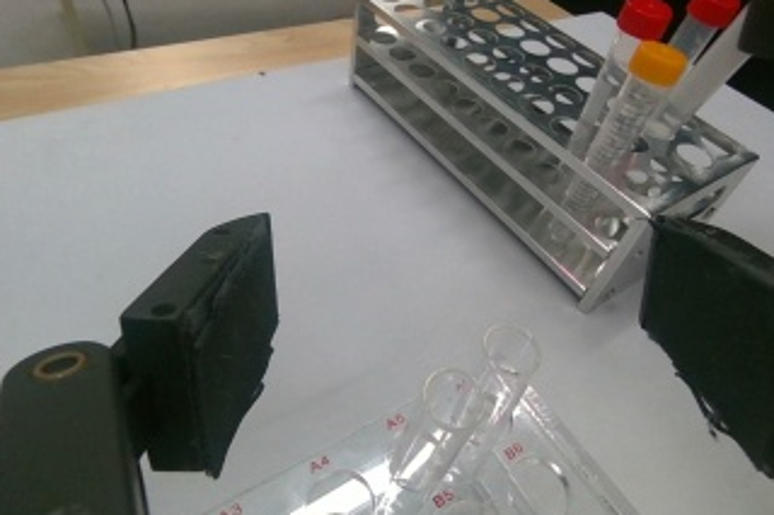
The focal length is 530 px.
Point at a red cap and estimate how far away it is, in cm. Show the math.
Location: (647, 15)
Opposite edges: (622, 7), (666, 26)
Apparent size = √((666 - 622)² + (26 - 7)²) = 48 px
Actual size ≈ 2.1 cm
Depth = focal length × actual size / apparent size = 530 × 2.1 / 48 = 23.2 cm
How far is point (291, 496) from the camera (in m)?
0.134
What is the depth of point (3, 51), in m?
1.600
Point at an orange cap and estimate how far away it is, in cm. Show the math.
Location: (656, 61)
Opposite edges: (634, 51), (680, 74)
Apparent size = √((680 - 634)² + (74 - 51)²) = 51 px
Actual size ≈ 2.0 cm
Depth = focal length × actual size / apparent size = 530 × 2.0 / 51 = 20.8 cm
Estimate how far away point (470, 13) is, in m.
0.347
